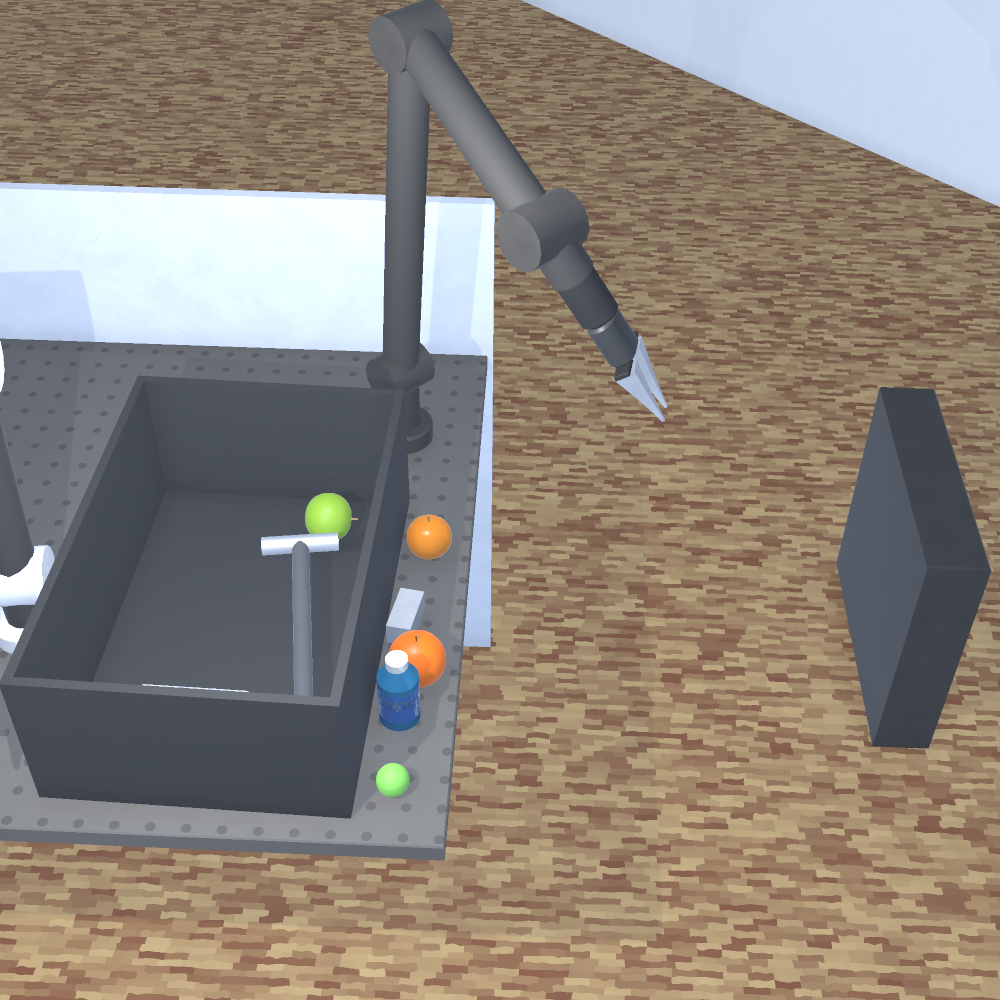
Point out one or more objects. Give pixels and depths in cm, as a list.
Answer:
- hammer [301,596]: 189.8 cm
- bottle [398,692]: 177.4 cm

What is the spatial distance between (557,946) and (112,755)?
1085 millimetres

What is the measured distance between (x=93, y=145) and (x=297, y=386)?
302.3cm

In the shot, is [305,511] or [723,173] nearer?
[305,511]

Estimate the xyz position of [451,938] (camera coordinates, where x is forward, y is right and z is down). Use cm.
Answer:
(246.1, -8.7, 78.8)

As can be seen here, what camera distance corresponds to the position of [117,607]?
196.9 centimetres

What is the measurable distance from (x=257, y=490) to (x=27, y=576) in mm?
421

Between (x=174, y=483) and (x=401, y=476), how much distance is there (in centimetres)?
38.7

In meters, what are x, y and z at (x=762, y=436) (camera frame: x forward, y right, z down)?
(3.529, 0.677, -0.164)

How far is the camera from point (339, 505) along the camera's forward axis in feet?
6.731

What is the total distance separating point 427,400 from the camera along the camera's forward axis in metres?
2.360

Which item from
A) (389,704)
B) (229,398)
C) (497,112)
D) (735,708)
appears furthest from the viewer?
(497,112)

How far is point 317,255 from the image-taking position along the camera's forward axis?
2.334 m

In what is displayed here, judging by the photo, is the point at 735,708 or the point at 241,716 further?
the point at 735,708

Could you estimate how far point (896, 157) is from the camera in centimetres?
461.4

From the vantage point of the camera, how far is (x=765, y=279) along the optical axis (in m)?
4.078

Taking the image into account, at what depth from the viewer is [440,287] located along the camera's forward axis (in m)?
2.366

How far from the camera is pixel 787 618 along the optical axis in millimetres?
3054
